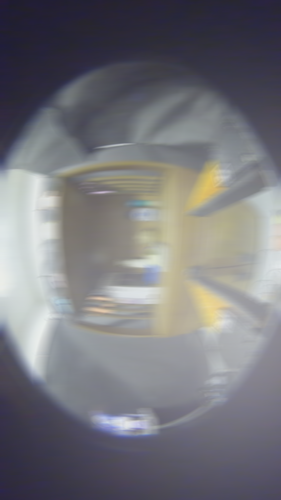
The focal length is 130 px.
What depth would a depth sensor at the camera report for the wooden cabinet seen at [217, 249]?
around 306 mm

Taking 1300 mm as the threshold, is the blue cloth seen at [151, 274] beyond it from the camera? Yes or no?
no

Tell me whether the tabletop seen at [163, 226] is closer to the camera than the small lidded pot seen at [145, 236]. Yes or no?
yes

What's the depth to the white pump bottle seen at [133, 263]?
around 642 mm

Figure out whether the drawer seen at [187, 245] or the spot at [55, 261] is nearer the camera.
the drawer seen at [187, 245]

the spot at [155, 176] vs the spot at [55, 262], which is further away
the spot at [55, 262]

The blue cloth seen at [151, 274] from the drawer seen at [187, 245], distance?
around 283 mm

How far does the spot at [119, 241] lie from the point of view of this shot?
around 667 mm

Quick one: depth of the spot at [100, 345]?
around 957 mm

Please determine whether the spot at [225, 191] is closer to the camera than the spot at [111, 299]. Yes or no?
yes

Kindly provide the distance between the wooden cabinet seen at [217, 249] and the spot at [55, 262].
around 1503 mm

